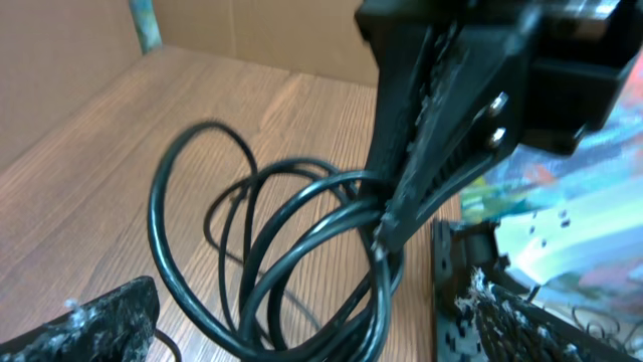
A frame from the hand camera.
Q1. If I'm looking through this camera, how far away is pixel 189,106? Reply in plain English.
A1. From the look of it, pixel 189,106 is 72.1 centimeters from the camera.

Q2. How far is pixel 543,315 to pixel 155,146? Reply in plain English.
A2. The direct distance between pixel 543,315 and pixel 155,146 works out to 67.8 centimeters.

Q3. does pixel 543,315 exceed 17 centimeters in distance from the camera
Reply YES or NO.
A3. NO

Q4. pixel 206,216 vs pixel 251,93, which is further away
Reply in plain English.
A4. As for pixel 206,216 and pixel 251,93, the farther away is pixel 251,93.

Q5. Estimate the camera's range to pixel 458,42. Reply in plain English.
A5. Relative to the camera, pixel 458,42 sits at a depth of 10.9 centimeters.

